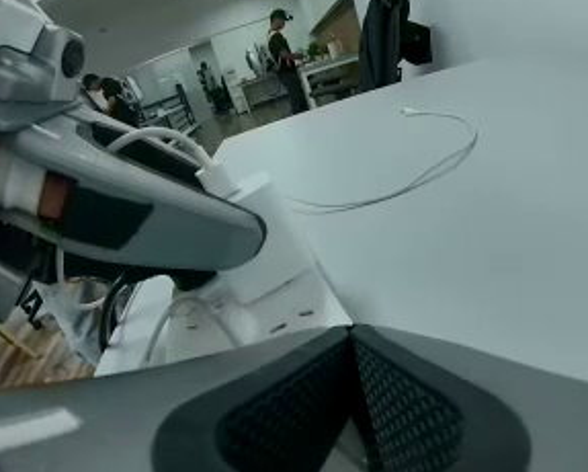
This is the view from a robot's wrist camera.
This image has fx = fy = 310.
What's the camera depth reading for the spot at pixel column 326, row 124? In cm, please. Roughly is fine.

Maybe 58 cm.

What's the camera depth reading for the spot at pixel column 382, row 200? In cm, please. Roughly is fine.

Maybe 26 cm.

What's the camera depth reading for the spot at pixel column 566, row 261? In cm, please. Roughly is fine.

Maybe 13 cm.

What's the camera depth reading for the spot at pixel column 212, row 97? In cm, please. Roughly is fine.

Maybe 485 cm.

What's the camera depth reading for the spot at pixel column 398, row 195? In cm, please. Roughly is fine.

Maybe 26 cm.

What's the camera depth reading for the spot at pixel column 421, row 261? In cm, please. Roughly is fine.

Maybe 18 cm.

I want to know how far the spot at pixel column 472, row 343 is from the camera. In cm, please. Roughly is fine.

Approximately 13 cm.

